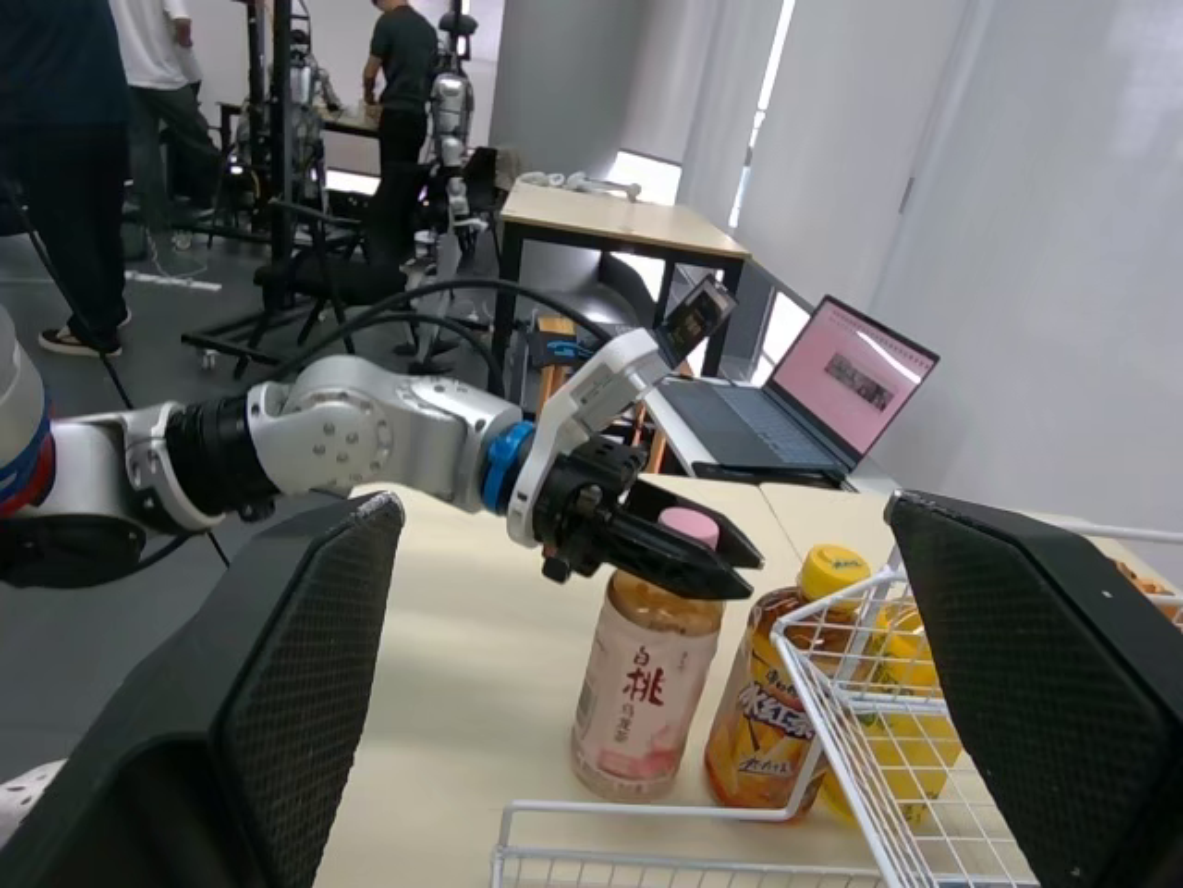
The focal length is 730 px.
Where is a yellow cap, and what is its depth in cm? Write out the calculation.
Pixel: (832, 568)
Edge pixels: (801, 580), (857, 555)
Size in pixels = √((857 - 801)² + (580 - 555)²) = 61 px
Physical size ≈ 3.0 cm
Depth = focal length × physical size / size in pixels = 730 × 3.0 / 61 = 35.9 cm
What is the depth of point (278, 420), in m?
0.352
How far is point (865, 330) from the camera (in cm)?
118.0
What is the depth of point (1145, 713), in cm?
5.9
